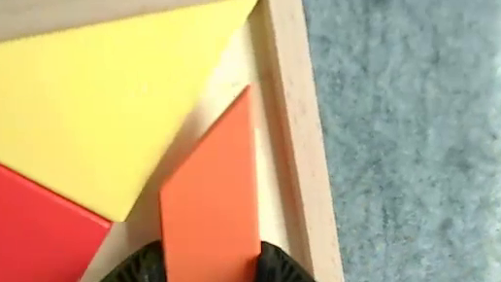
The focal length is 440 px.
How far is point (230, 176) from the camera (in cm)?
10.4
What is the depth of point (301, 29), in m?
0.12
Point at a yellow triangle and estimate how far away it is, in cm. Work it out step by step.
Position in the image: (80, 109)
Edges: (77, 28), (114, 220)
Apparent size = √((114 - 77)² + (220 - 28)²) = 196 px
Real size ≈ 4.8 cm
Distance = focal length · real size / apparent size = 440 · 4.8 / 196 = 10.8 cm
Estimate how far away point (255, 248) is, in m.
0.11
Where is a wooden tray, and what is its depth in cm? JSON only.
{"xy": [265, 55], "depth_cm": 12.4}
